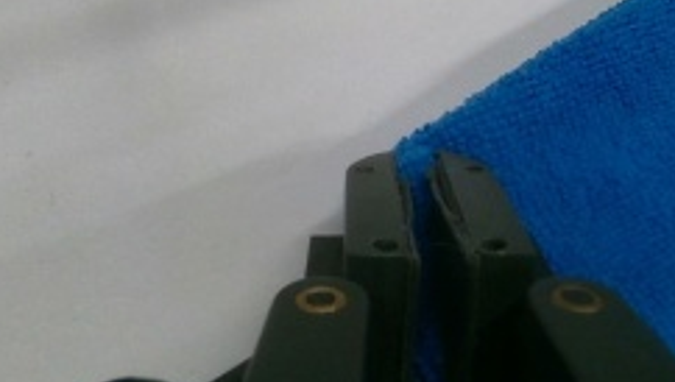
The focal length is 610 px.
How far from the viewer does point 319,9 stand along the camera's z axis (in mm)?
132

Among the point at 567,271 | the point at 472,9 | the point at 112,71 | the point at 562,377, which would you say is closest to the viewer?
the point at 562,377

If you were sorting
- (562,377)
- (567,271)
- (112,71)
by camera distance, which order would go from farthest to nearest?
(112,71)
(567,271)
(562,377)

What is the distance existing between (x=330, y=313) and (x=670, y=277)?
0.211ft

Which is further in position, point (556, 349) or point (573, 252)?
point (573, 252)

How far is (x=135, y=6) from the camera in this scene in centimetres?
12.3

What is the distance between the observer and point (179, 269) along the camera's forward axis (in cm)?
10.7

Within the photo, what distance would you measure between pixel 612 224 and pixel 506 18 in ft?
0.204

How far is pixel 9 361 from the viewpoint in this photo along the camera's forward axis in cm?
9.7

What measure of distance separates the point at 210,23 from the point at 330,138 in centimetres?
3.5

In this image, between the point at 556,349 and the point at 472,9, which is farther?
the point at 472,9

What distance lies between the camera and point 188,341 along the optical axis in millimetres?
104

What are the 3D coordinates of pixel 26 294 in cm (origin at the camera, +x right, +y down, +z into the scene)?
(-5.1, 1.7, 10.1)

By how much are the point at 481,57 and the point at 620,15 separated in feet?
0.101

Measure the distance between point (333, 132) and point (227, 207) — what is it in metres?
0.026

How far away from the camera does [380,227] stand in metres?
0.080

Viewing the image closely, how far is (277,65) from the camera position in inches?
4.92

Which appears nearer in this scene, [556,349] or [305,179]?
[556,349]

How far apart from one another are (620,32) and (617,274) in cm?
4.8

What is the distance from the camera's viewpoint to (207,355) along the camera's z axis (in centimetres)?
10.3

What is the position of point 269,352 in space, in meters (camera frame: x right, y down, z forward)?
(-0.007, 0.016, 0.062)

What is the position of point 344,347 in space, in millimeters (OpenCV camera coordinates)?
(1, 16, 63)

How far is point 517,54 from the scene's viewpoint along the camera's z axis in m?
0.138
